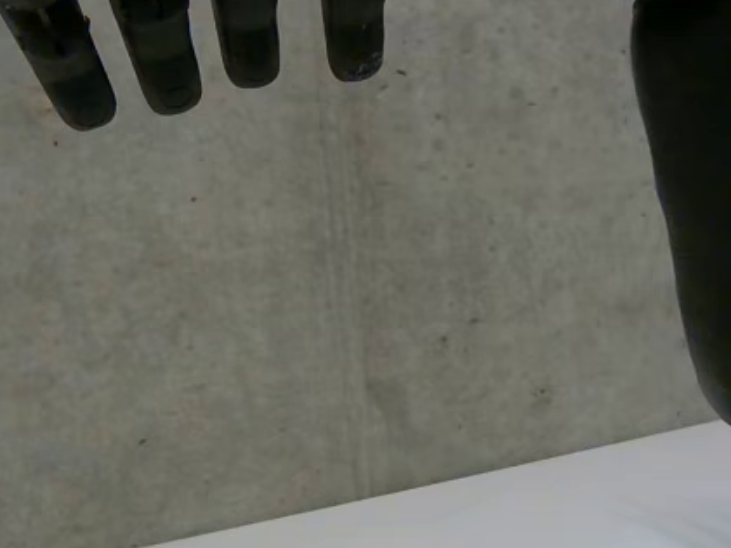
distance the spot at column 342, row 319 and the surface at column 389, row 481
Answer: 0.177 m
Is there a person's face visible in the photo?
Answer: No, there is no face in view.
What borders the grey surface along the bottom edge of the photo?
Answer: A plain white area
Give the depth of the surface at column 431, row 245 relative to the camera.
Answer: 0.699 m
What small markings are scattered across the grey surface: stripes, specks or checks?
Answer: Specks
